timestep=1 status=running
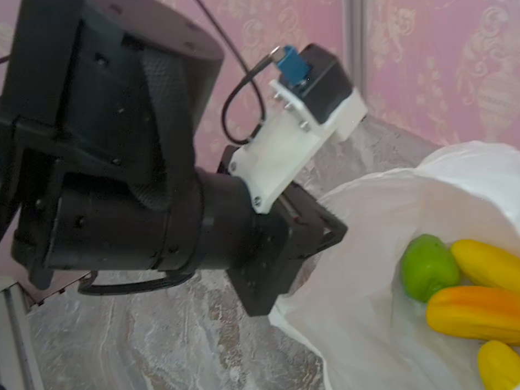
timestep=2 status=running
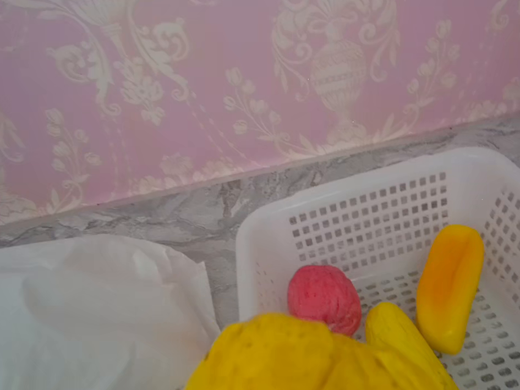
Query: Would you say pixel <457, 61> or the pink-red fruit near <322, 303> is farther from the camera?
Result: pixel <457, 61>
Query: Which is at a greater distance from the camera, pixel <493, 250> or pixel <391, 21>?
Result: pixel <391, 21>
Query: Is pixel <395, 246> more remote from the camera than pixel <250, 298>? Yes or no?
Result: Yes
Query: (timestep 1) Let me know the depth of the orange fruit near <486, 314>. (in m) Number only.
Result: 0.376
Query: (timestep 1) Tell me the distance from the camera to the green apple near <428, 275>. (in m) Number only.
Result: 0.420
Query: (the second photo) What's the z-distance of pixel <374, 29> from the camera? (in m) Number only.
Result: 0.493
